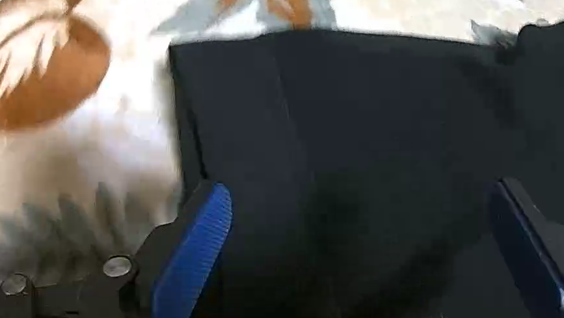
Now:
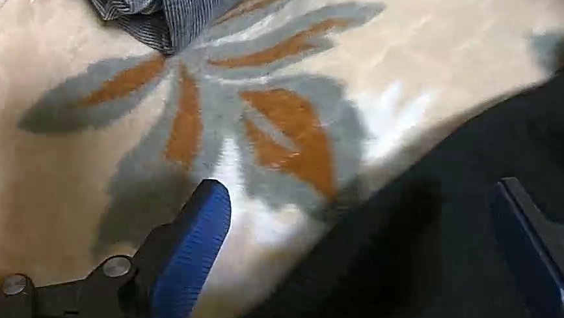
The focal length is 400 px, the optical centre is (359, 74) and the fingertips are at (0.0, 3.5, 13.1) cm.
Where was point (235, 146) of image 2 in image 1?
[258, 4]
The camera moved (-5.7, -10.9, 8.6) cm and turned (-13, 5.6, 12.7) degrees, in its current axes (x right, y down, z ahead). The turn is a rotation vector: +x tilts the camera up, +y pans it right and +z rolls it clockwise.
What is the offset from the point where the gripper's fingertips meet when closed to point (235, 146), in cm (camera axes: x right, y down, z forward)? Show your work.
Same point in image 1: (258, 4)
Lens distortion: small
Corrected for the turn = (258, 4) rotated by (13, -5.6, -12.7) degrees = (182, -67)
Shift in y = -67 - 146 = -213 px
Pixels from centre = -67 - 74 = -141 px
Depth = (focal length * move down - pixels from centre * move ahead) / shift = (400 * (-10.9) - (-141) * 8.6) / (-213) = (-4360 - (-1212.6)) / (-213) = -3147.4 / (-213) = 14.8 cm
Right of the camera ≈ -4.8 cm
Down from the camera ≈ 2.8 cm
Offset = (right, down, depth) - fingertips = (-4.8, 2.8, 14.8) - (0.0, 3.5, 13.1) = (-4.8, -0.7, 1.7) cm
Is that point where the fingertips would close? no
